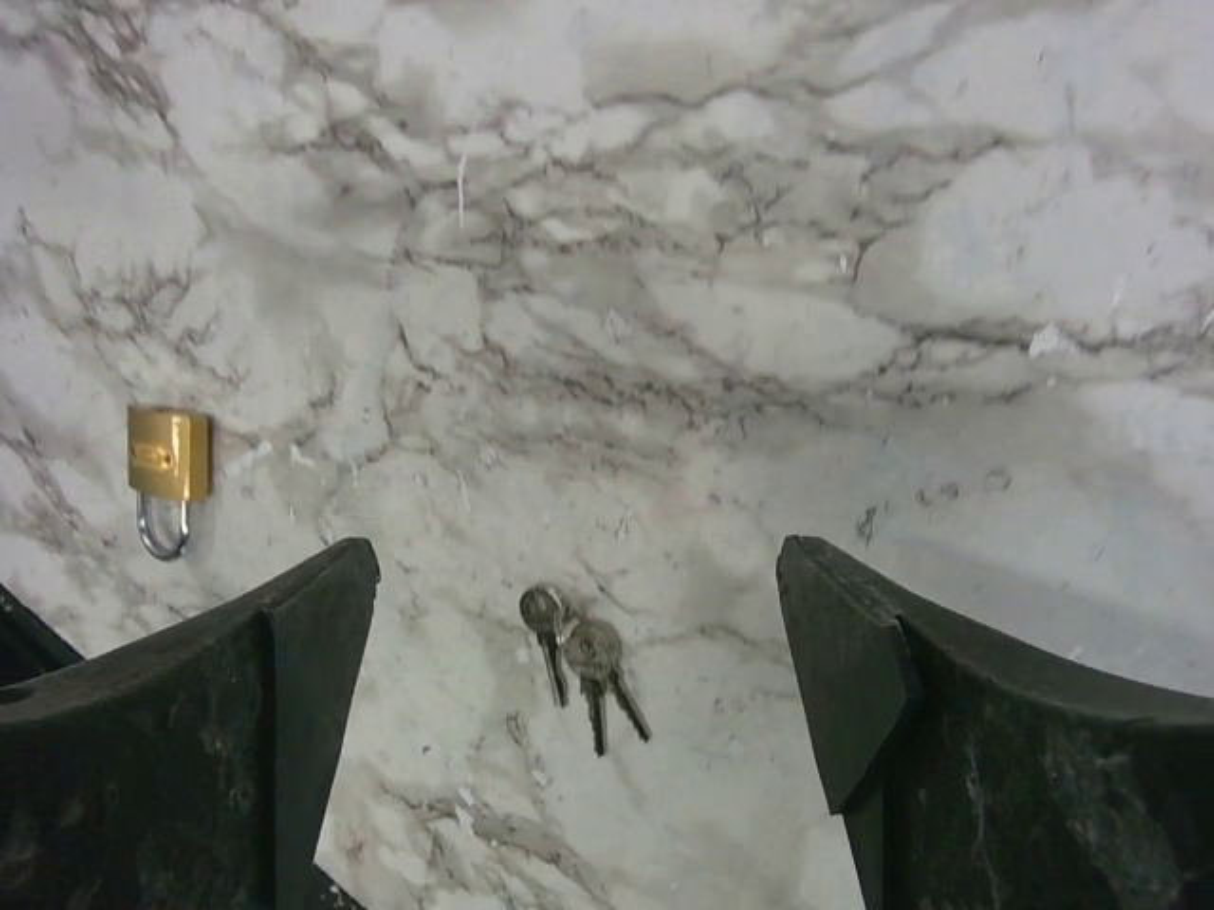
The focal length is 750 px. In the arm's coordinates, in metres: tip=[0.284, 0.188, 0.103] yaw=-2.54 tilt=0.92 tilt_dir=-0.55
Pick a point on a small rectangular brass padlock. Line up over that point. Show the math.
Small rectangular brass padlock: pixel (165, 436)
Spot straight below the gripper: (726, 498)
Offset right in the image ~ -0.256 m
Offset up in the image ~ 0.017 m
Image right, in the arm's axes = (cos(yaw), sin(yaw)) = (cos(-2.54), sin(-2.54)) = (-0.824, -0.566)
Image up, in the arm's axes = (-sin(yaw), cos(yaw)) = (0.566, -0.824)
Move = offset right * image right + offset up * image up = -0.256 * (-0.824, -0.566) + 0.017 * (0.566, -0.824) = (0.221, 0.131) m
Goal = tip + move = (0.284, 0.188) + (0.221, 0.131) = (0.505, 0.319) m
Length of the move = sqrt(0.221**2 + 0.131**2) = 0.257 m
Lined up before the move (within 0.02 m)? 0.257 >= 0.02, so no
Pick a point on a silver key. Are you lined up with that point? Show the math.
Silver key: pixel (541, 605)
Spot straight below the gripper: (726, 498)
Offset right in the image ~ -0.069 m
Offset up in the image ~ -0.042 m
Image right, in the arm's axes = (cos(yaw), sin(yaw)) = (cos(-2.54), sin(-2.54)) = (-0.824, -0.566)
Image up, in the arm's axes = (-sin(yaw), cos(yaw)) = (0.566, -0.824)
Move = offset right * image right + offset up * image up = -0.069 * (-0.824, -0.566) + (-0.042) * (0.566, -0.824) = (0.033, 0.074) m
Goal = tip + move = (0.284, 0.188) + (0.033, 0.074) = (0.317, 0.262) m
Length of the move = sqrt(0.033**2 + 0.074**2) = 0.081 m
Lined up (within 0.02 m)? 0.081 >= 0.02, so no
